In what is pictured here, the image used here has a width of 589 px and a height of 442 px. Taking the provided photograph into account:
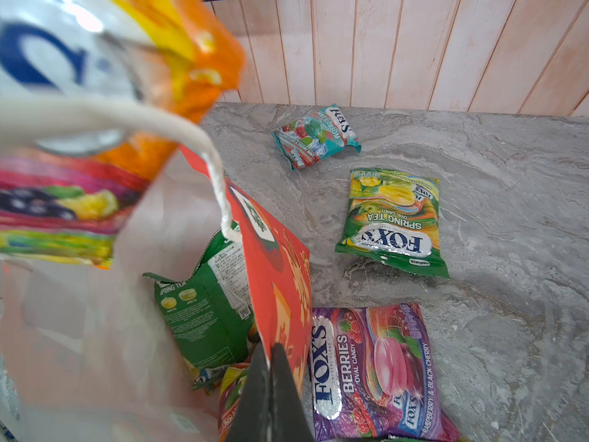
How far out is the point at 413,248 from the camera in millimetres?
346

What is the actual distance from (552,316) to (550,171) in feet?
0.692

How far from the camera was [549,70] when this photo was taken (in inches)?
16.30

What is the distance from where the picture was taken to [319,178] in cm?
46.8

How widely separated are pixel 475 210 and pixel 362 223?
0.167 metres

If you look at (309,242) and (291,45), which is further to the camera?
(291,45)

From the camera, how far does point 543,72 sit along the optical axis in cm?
41.8

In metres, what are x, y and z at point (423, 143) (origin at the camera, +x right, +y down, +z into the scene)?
(0.229, -0.131, 0.470)

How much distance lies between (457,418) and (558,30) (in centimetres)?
48.7

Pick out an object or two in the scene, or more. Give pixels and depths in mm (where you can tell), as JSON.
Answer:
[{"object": "dark green pouch", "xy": [207, 306], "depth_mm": 239}, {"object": "cord handle", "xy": [214, 172]}, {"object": "teal pouch", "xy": [316, 135], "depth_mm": 471}, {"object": "purple pouch", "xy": [372, 367], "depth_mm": 267}]

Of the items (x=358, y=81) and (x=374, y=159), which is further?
(x=358, y=81)

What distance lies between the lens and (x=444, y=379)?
0.975ft

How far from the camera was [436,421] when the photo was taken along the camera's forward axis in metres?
0.251

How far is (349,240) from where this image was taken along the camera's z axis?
14.38 inches

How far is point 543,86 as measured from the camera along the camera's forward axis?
432 millimetres

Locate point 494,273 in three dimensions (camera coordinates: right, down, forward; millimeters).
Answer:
(252, 62, 345)

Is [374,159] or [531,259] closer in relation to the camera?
[531,259]

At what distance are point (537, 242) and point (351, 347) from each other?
28.4 cm
